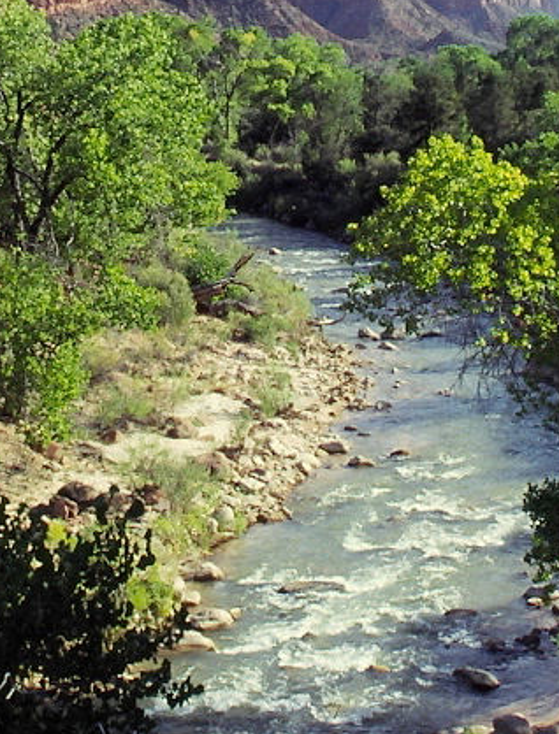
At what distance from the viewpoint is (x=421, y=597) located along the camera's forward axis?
15186mm

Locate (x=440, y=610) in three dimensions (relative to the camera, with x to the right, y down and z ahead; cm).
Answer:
(222, 329, 1484)

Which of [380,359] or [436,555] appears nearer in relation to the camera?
[436,555]

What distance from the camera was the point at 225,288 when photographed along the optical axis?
2952cm

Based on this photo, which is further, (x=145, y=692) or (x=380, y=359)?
(x=380, y=359)

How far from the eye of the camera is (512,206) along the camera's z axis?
10.7 m

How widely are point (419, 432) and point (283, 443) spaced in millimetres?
3056

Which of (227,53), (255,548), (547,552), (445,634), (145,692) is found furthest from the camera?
(227,53)

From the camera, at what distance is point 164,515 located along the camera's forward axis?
16176mm

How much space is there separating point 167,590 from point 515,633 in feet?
15.1

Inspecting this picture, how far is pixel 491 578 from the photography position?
1569 centimetres

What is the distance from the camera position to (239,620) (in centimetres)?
1460

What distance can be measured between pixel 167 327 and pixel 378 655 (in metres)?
13.4

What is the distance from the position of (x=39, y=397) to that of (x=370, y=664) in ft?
21.9

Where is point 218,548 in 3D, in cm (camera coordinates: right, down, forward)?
(-97, 281, 1677)

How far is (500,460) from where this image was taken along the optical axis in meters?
20.3

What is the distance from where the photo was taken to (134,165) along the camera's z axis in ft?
59.9

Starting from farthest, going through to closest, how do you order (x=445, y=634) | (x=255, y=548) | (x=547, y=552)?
1. (x=255, y=548)
2. (x=445, y=634)
3. (x=547, y=552)

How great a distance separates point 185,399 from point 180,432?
76.9 inches

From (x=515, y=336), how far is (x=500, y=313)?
79 cm

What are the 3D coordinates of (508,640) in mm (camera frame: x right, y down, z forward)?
(2955, 3453, 13947)

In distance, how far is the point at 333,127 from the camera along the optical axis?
5857cm

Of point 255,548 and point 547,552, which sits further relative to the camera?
point 255,548
